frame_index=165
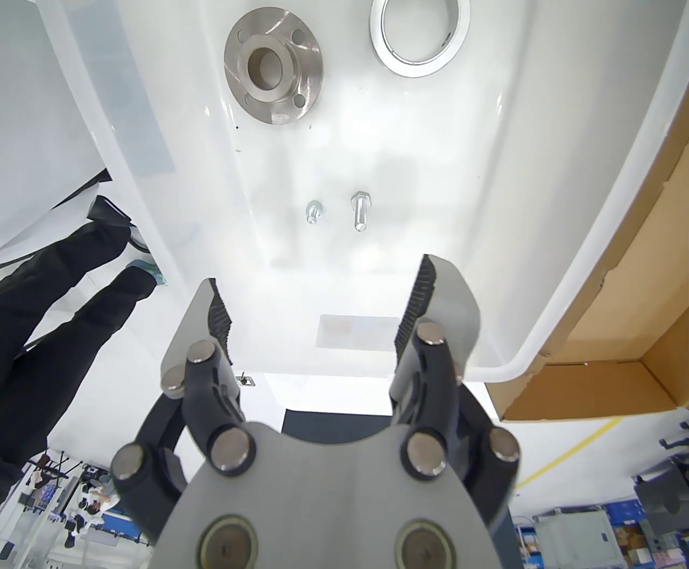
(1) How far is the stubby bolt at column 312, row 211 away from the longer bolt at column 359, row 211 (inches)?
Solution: 1.4 inches
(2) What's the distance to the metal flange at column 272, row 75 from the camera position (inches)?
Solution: 5.2 inches
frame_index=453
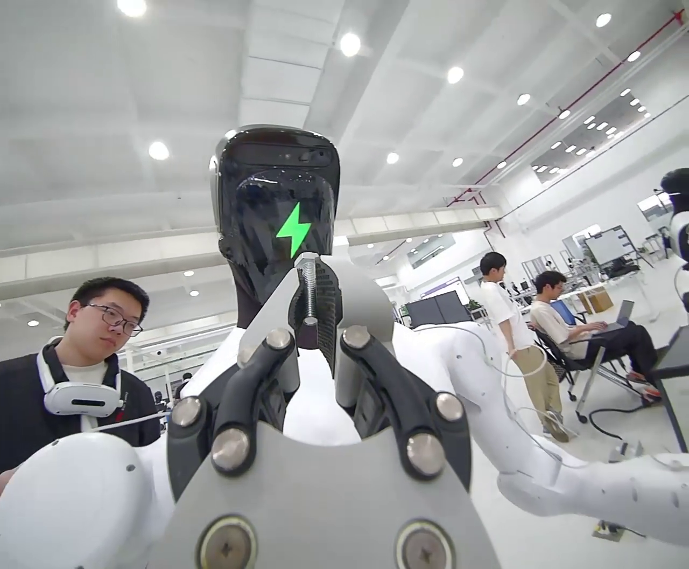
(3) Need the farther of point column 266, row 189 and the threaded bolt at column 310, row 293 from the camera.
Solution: point column 266, row 189
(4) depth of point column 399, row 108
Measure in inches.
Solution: 144.3 inches
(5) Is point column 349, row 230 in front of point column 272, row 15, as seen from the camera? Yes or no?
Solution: no
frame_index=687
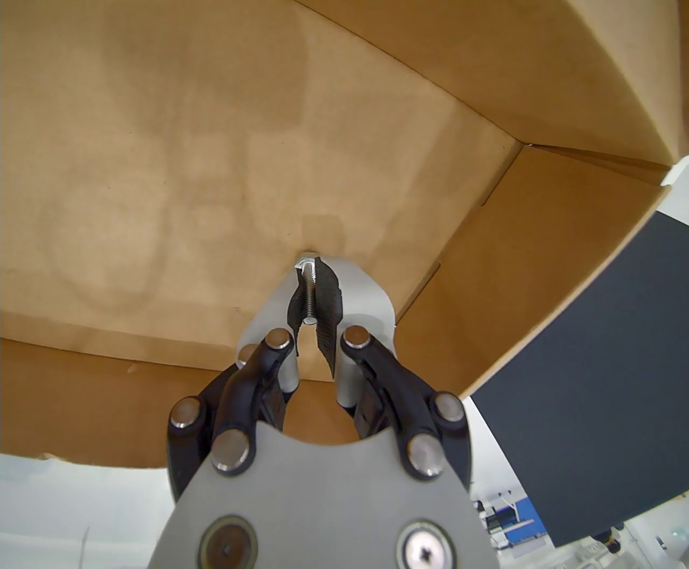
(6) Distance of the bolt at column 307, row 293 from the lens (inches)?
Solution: 5.0 inches
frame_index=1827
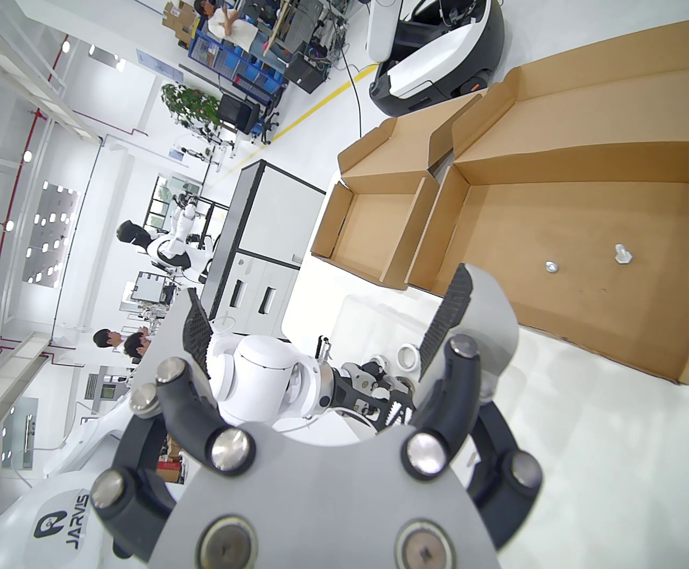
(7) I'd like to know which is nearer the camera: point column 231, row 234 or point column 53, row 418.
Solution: point column 231, row 234
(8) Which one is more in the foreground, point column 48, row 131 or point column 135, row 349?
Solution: point column 135, row 349
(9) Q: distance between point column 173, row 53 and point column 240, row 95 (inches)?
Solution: 42.9 inches
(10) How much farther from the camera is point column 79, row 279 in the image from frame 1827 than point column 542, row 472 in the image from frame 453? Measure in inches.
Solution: 180.4 inches
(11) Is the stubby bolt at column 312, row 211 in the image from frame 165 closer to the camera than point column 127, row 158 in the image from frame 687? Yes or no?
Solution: no
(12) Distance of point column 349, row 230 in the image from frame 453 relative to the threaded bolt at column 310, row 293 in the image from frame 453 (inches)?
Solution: 216.6 inches
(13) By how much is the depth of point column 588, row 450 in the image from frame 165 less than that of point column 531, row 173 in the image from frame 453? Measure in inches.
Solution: 152.1 inches
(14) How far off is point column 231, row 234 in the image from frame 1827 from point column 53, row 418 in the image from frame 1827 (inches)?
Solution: 258.4 inches
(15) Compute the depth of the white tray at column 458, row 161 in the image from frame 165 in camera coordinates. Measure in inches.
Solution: 6.6 inches
